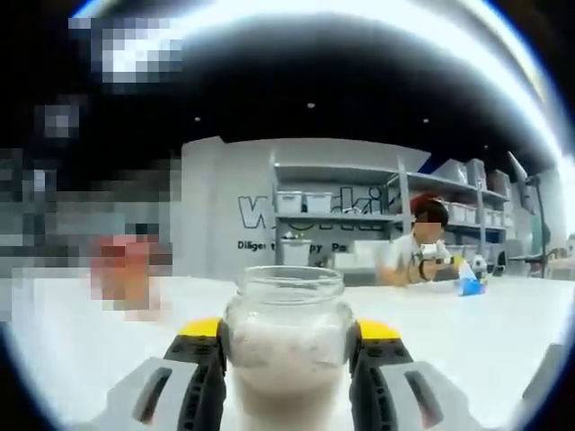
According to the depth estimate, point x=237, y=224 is 259cm from the camera.
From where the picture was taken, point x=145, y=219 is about 319cm away.
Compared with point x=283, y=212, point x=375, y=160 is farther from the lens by 50cm.
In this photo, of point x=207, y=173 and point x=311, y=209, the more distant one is point x=207, y=173.
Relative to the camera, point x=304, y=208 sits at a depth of 207cm.
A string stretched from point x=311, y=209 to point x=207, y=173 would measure 160cm.
